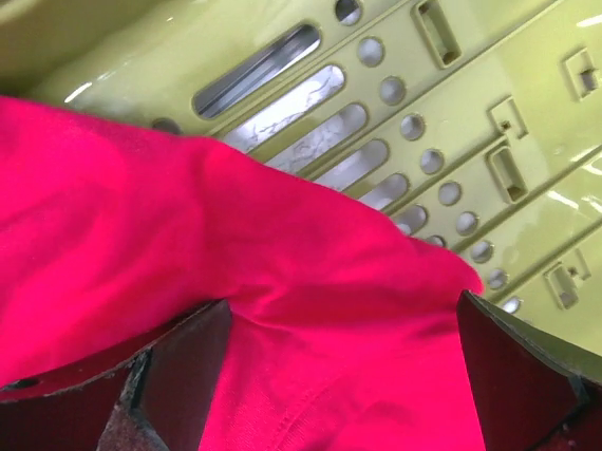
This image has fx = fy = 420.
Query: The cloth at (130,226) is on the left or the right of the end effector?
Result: Confirmed: left.
